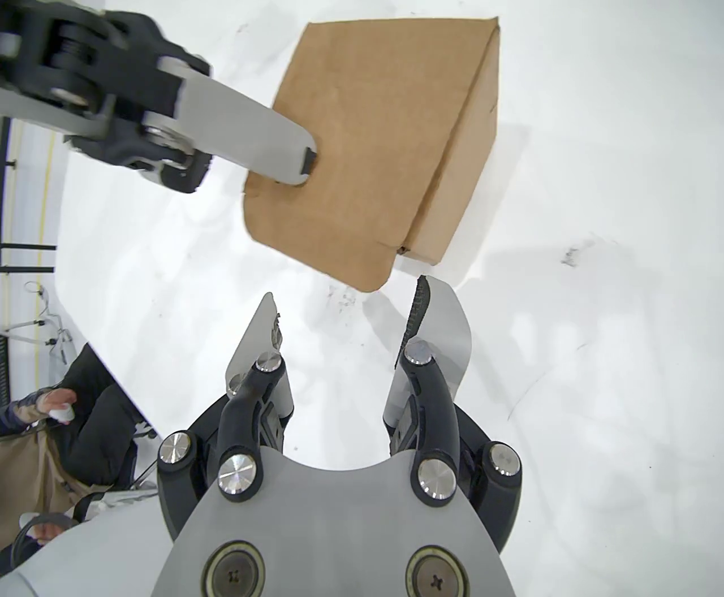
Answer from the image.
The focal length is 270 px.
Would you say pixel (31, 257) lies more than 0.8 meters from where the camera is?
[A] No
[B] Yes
[B]

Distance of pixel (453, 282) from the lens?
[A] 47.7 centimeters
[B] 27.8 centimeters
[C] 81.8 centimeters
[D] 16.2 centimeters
[D]

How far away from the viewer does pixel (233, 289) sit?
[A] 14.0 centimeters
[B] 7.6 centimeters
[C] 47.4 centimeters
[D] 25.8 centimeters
[D]

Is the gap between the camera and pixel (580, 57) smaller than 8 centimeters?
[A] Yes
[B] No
[B]

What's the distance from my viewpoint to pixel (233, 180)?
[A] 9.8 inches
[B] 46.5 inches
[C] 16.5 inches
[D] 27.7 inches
[A]

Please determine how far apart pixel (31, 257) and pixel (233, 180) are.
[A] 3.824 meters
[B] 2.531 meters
[B]

